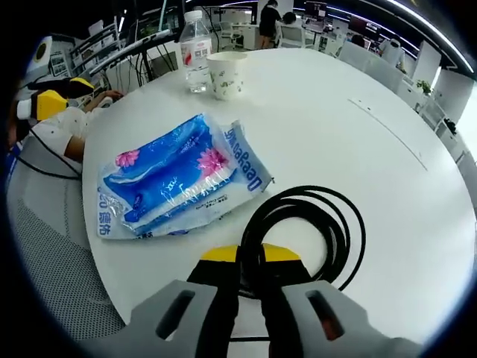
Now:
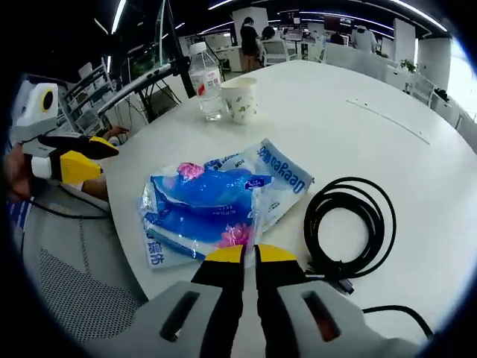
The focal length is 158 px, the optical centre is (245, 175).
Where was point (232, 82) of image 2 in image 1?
[222, 55]
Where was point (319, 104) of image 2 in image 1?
[316, 95]
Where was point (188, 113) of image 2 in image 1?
[175, 82]
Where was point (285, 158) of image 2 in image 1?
[248, 147]
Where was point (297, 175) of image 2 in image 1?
[255, 170]
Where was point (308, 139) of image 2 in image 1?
[288, 129]
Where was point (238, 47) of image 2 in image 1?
[256, 26]
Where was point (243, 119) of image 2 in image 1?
[224, 95]
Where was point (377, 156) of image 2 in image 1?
[365, 168]
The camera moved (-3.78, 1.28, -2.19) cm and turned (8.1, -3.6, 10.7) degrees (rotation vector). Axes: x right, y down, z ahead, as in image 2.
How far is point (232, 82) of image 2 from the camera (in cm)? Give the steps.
In image 1: (222, 55)
Lens distortion: too large to triangulate
Depth ≈ 27.9 cm
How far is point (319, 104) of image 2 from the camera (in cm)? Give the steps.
In image 1: (316, 95)
Lens distortion: too large to triangulate
Depth ≈ 32.6 cm
